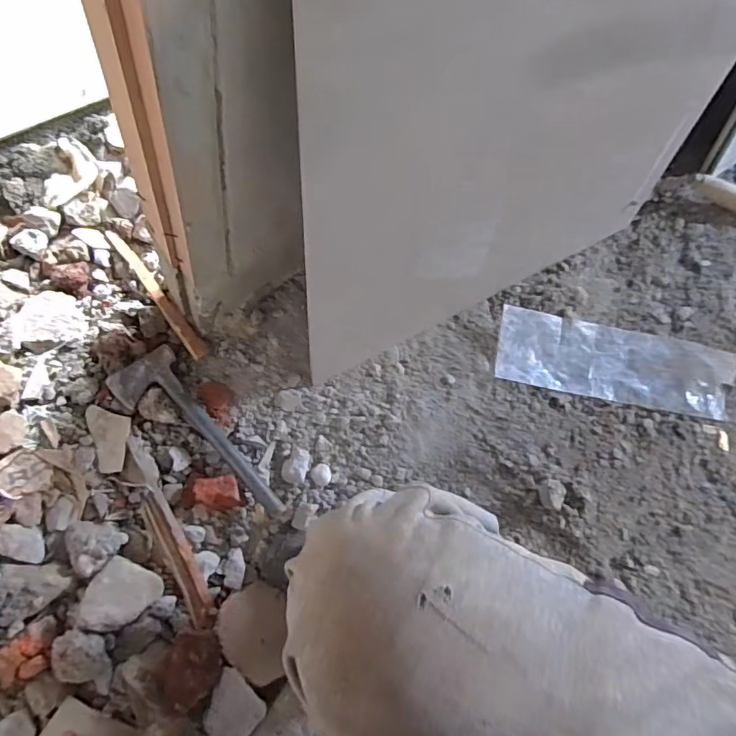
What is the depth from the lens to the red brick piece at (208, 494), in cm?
67.6
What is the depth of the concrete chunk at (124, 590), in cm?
62.1
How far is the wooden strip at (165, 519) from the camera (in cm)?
65.9
